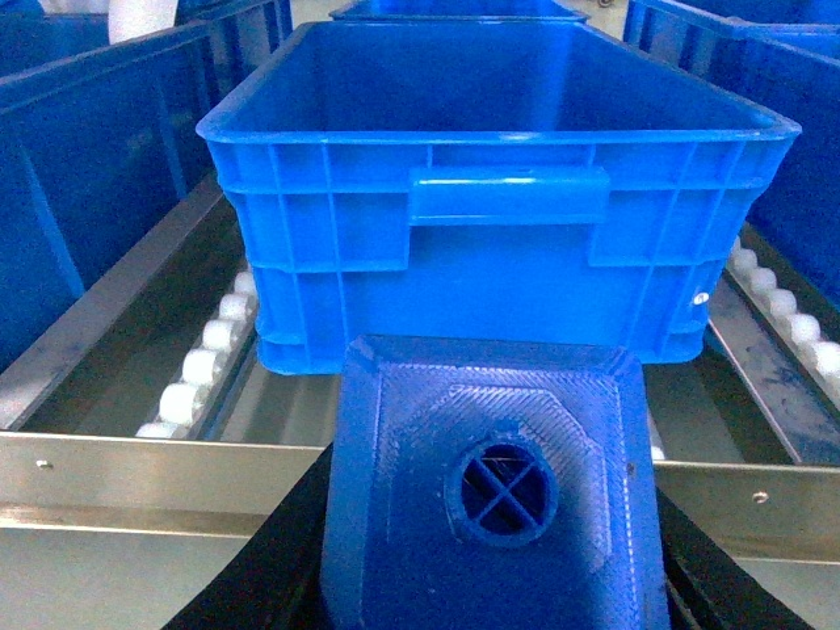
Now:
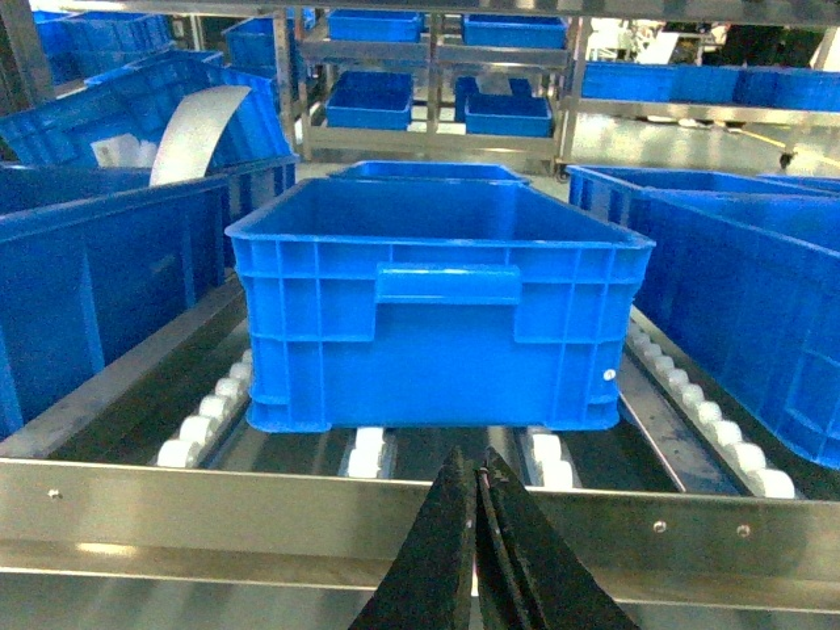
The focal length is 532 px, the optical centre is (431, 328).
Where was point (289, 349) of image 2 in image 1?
[300, 282]
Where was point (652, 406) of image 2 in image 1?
[746, 333]
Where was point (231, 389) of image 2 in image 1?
[238, 308]
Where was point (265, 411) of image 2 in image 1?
[278, 350]
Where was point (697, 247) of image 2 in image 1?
[810, 110]
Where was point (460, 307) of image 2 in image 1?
[520, 224]
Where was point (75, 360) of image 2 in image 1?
[45, 287]
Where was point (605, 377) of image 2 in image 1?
[695, 301]
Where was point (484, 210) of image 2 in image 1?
[529, 60]
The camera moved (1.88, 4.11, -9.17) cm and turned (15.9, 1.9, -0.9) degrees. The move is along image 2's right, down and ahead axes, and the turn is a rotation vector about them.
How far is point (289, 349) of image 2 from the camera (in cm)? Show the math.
Match in image 1: (300, 282)
Lens distortion: small
Without the rotation = (300, 282) rotated by (-15.9, -1.9, 0.9) degrees = (279, 429)
Shift in y = 429 - 349 = 80 px
Pixels from centre = 429 - 328 = 101 px
Depth = (focal length * move down - pixels from centre * move ahead) / shift = (532 * 4.11 - 101 * (-9.17)) / 80 = (2186.52 - (-926.17)) / 80 = 3112.69 / 80 = 38.9 cm
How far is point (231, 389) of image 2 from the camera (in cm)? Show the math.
Match in image 1: (238, 308)
Lens distortion: small
Without the rotation = (238, 308) rotated by (-15.9, -1.9, 0.9) degrees = (211, 456)
Shift in y = 456 - 389 = 67 px
Pixels from centre = 456 - 328 = 128 px
Depth = (focal length * move down - pixels from centre * move ahead) / shift = (532 * 4.11 - 128 * (-9.17)) / 67 = (2186.52 - (-1173.76)) / 67 = 3360.28 / 67 = 50.2 cm
